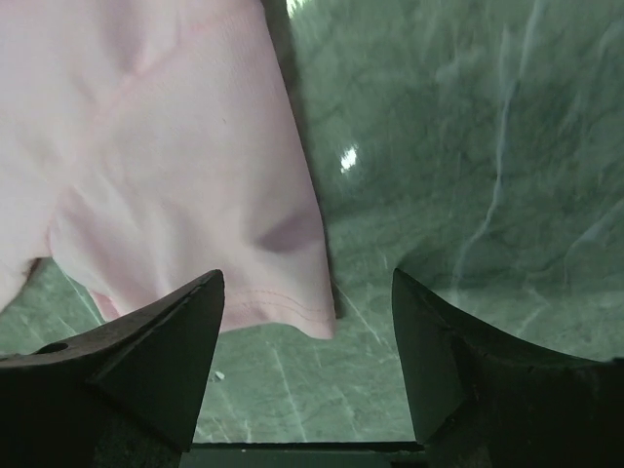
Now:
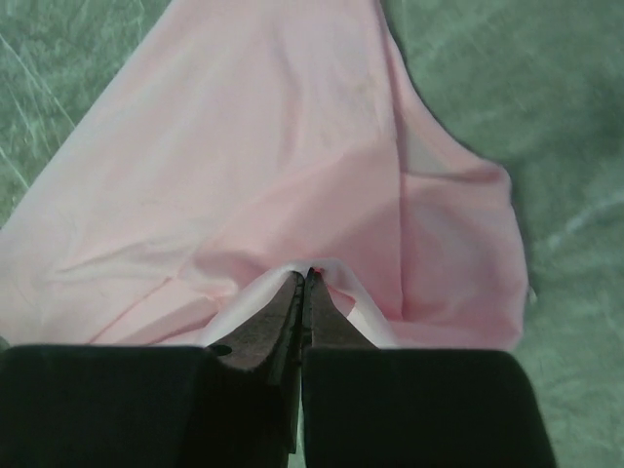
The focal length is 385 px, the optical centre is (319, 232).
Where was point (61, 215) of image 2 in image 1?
out of view
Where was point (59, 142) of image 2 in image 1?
out of view
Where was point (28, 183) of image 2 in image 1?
out of view
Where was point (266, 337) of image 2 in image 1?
on the gripper
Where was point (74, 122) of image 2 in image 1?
out of view
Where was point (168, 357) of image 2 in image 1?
on the gripper
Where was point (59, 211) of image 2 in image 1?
out of view
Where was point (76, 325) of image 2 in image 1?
out of view
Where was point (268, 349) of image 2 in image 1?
on the gripper
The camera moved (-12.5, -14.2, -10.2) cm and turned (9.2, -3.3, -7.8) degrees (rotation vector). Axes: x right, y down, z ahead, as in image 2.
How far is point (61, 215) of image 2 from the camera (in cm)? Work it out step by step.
In image 1: out of view, so can't triangulate
Depth by eye ≈ 34.6 cm
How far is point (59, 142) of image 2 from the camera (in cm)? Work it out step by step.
In image 1: out of view, so can't triangulate
Depth by eye ≈ 30.8 cm
